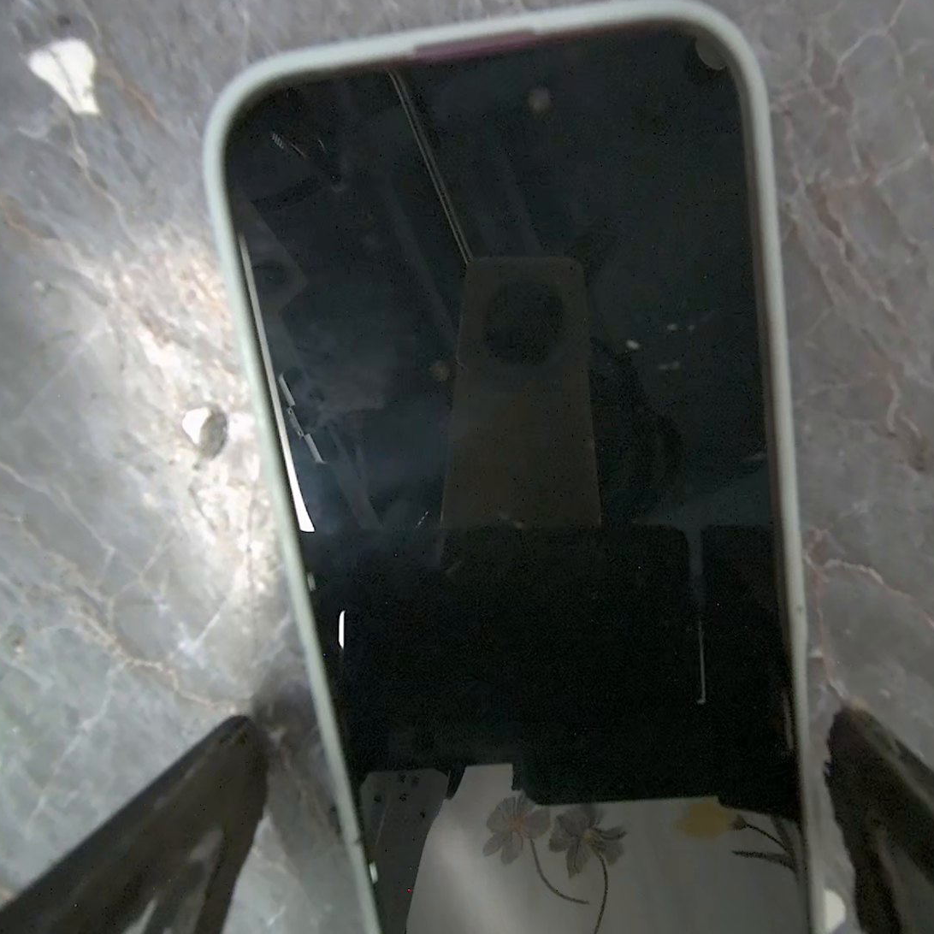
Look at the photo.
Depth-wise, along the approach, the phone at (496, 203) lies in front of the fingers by 1.2 in.
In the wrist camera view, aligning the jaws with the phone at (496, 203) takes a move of 0.2 in left and 3.0 in up.
